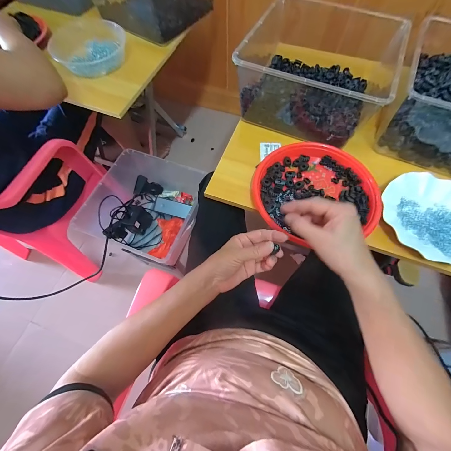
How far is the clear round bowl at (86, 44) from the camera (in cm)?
58.8
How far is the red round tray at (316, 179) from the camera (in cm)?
45.0
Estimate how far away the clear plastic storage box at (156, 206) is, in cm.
70.7
